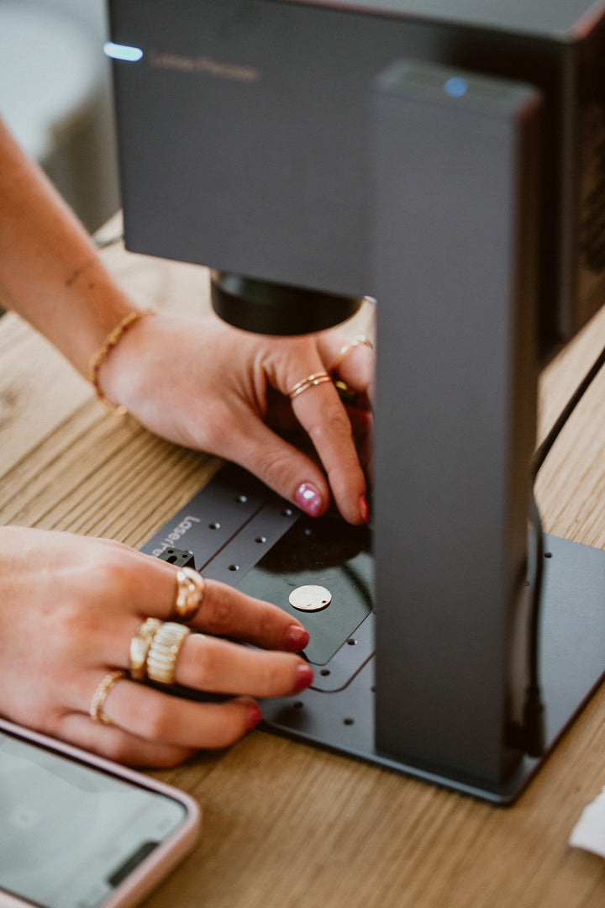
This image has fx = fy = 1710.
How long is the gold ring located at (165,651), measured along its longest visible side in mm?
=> 25 millimeters.
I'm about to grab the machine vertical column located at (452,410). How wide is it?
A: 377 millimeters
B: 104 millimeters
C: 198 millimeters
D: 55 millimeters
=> D
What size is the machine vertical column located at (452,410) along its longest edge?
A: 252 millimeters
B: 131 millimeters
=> A
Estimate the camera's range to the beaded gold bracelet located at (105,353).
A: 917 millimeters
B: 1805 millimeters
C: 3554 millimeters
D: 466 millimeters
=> A
